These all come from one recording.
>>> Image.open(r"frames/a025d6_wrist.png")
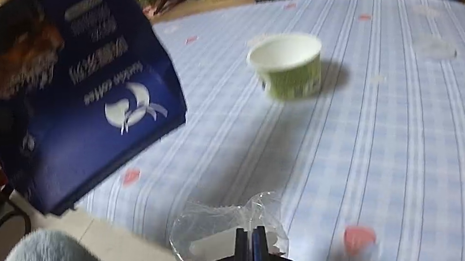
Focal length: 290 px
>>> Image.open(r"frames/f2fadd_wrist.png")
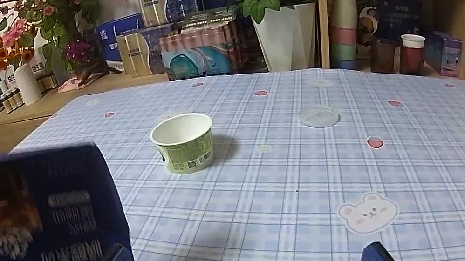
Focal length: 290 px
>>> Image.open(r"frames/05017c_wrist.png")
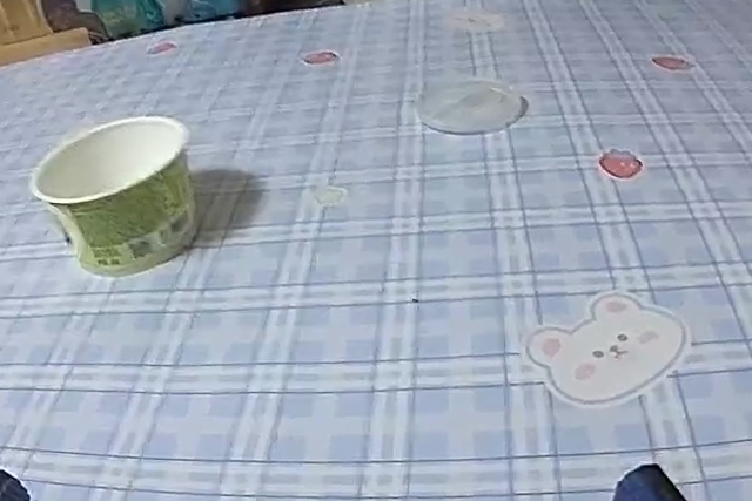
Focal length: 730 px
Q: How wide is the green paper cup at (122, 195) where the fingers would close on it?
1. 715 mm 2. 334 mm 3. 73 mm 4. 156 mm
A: 3. 73 mm
